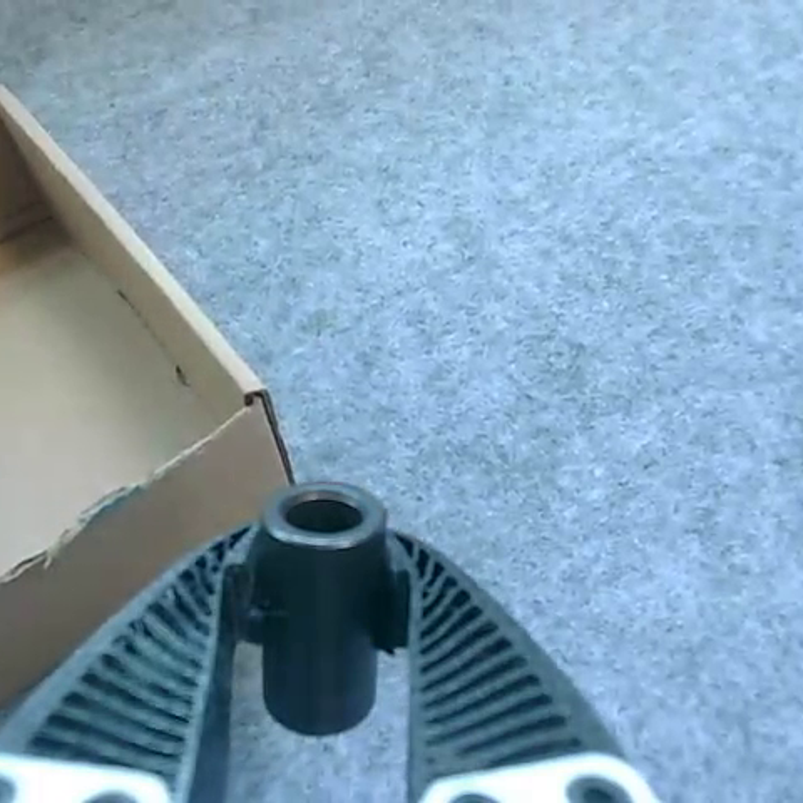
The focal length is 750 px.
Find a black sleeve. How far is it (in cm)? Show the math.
Location: (318, 651)
Edges: (324, 484), (324, 735)
Span in pixels = 735 - 484 = 251 px
True span: about 4.1 cm
Distance from the camera = focal length * true span / span in pixels = 750 * 4.1 / 251 = 12.3 cm
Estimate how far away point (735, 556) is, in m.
0.186
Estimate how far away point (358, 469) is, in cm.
20.7
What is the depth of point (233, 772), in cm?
16.9
